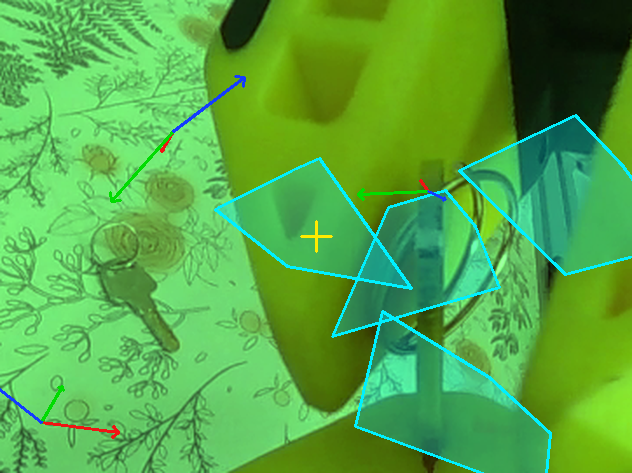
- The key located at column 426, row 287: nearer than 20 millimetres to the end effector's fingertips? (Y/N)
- N.
